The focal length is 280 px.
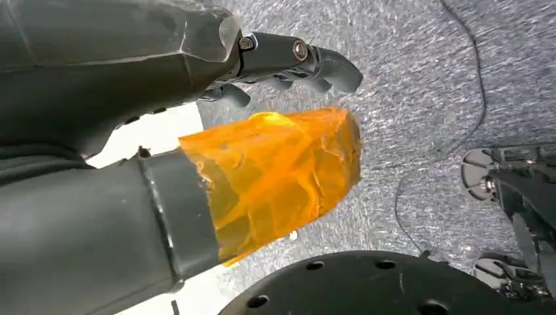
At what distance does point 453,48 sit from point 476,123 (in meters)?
0.148

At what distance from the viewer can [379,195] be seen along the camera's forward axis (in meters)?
0.723

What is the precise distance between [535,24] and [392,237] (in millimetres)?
515

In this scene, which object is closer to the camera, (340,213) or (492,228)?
(492,228)

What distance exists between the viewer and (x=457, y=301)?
0.311 feet

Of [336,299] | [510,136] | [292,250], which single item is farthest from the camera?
[292,250]

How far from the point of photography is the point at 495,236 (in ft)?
1.839

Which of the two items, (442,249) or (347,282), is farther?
(442,249)

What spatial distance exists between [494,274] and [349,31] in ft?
1.994

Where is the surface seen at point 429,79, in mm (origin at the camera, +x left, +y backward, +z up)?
(-290, -565, 168)

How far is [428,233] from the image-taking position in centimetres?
65.8

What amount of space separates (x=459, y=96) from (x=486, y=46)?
9.2 centimetres

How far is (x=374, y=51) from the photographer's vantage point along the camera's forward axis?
0.632 meters

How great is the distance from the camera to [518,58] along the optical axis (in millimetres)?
462

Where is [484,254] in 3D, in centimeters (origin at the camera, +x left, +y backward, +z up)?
(-41.7, -58.6, -19.3)

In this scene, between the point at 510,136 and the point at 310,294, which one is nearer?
the point at 310,294

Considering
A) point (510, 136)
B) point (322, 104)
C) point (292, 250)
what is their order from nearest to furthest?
point (510, 136) → point (322, 104) → point (292, 250)

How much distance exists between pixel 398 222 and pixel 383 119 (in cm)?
26.0

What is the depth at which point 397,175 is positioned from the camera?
0.673m

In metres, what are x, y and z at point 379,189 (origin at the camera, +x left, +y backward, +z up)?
(-0.240, -0.718, -0.070)

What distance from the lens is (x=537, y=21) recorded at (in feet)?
1.433

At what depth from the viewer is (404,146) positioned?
0.640 meters

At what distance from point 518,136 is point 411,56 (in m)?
0.244
